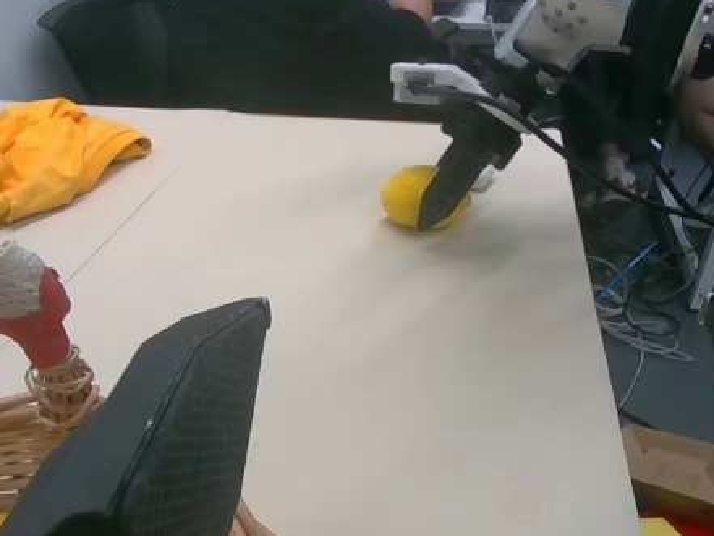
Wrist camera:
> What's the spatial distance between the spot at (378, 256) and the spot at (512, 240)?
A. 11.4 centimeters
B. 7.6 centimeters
A. 11.4 centimeters
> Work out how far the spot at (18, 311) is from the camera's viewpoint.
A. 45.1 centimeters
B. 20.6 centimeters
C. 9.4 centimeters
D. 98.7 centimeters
B. 20.6 centimeters
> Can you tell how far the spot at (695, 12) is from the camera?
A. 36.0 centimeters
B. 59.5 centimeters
A. 36.0 centimeters
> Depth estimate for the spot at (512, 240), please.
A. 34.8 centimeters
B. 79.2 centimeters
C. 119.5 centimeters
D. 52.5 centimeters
D. 52.5 centimeters
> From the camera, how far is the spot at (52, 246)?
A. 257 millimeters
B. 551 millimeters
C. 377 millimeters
B. 551 millimeters
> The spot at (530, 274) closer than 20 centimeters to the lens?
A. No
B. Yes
A. No
